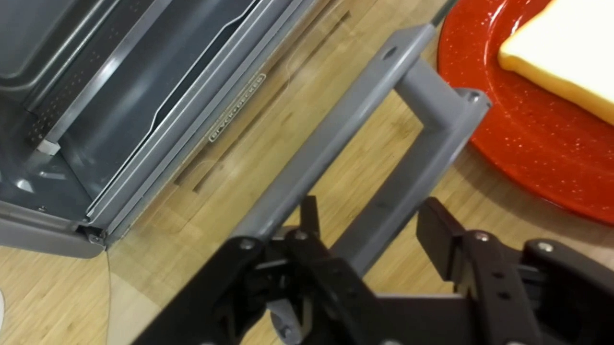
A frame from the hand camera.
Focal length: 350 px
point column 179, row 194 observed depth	14.3 inches.
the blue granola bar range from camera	Not visible.
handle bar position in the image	column 403, row 187
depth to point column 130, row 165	10.9 inches.
